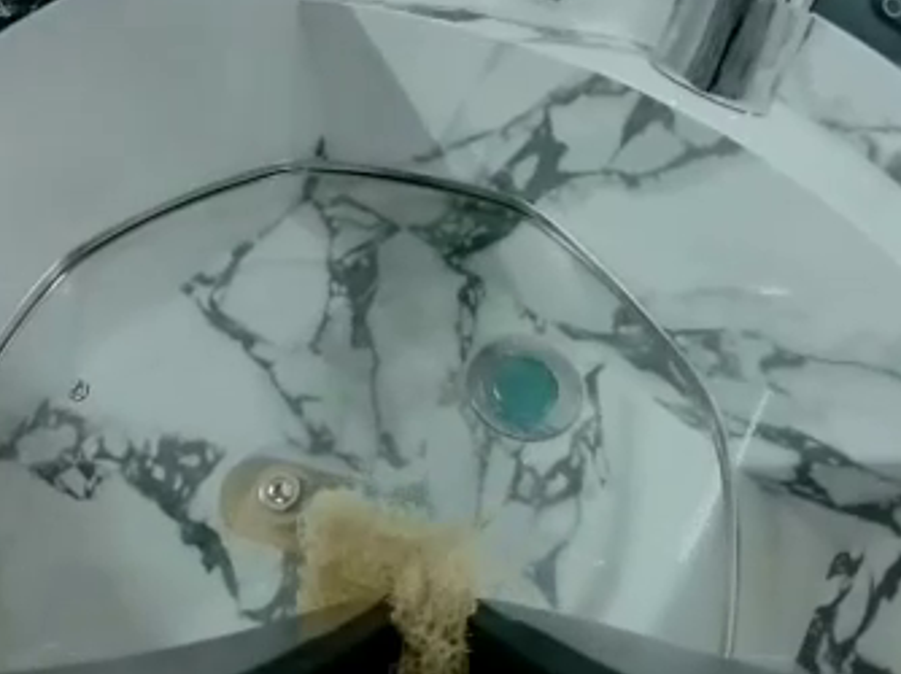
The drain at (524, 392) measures 58 millimetres across.
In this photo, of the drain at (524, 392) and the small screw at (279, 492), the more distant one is the drain.
